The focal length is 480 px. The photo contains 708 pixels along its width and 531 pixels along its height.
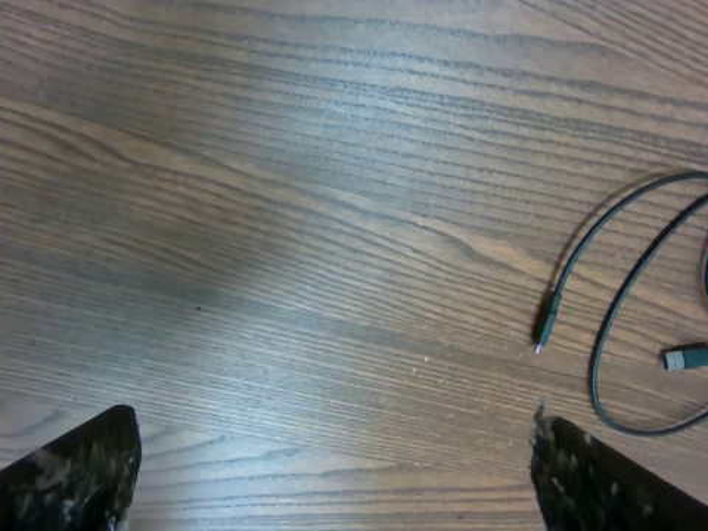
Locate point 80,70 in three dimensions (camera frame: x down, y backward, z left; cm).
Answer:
(-9.2, -22.1, 12.9)

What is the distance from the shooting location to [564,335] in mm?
319

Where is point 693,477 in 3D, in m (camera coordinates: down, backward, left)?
(0.169, -0.384, -0.271)

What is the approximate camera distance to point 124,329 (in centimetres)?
26.2

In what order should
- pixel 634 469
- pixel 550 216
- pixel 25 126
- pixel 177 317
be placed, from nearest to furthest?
pixel 634 469 < pixel 25 126 < pixel 177 317 < pixel 550 216

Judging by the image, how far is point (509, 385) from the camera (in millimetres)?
323

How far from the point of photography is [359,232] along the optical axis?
10.67 inches

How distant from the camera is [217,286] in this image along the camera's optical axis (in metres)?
0.265

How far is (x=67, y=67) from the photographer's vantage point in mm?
220

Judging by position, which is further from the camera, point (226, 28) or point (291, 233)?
point (291, 233)

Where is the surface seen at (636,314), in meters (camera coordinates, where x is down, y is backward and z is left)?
(0.033, -0.325, -0.190)

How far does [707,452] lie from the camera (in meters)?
0.378

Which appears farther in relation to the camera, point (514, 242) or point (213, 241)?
point (514, 242)

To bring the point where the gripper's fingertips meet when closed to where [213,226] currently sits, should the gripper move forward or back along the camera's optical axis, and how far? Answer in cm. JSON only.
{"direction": "forward", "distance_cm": 15.9}

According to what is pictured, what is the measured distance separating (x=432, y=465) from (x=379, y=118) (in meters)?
0.233

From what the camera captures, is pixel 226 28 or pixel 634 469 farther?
pixel 226 28

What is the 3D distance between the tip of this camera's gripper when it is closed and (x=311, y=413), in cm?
21.5

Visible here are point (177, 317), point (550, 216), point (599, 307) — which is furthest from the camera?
point (599, 307)

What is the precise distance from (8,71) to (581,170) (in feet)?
1.001

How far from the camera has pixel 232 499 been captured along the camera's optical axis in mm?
308

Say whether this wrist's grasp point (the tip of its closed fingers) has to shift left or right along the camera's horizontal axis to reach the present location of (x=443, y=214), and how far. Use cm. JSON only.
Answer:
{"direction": "right", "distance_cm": 5.4}

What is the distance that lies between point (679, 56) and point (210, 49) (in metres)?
0.261

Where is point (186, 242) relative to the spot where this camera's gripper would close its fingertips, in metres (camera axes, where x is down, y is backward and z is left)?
(-0.046, -0.159, 0.087)

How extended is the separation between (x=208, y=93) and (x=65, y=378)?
17.6 centimetres

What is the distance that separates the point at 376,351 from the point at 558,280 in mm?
123

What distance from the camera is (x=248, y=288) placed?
0.881 ft

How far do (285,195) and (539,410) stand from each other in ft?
0.751
